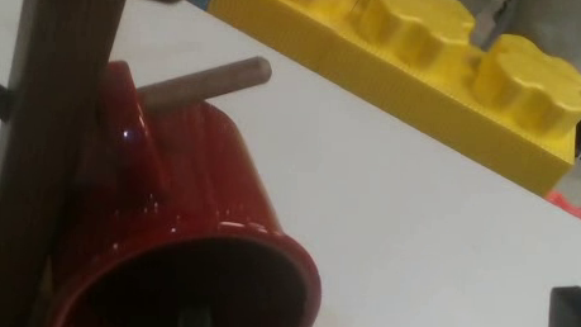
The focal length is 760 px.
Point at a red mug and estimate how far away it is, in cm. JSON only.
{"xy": [171, 228], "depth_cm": 24.3}
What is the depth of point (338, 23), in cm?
87.7
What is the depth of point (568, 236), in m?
0.566
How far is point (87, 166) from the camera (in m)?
0.263
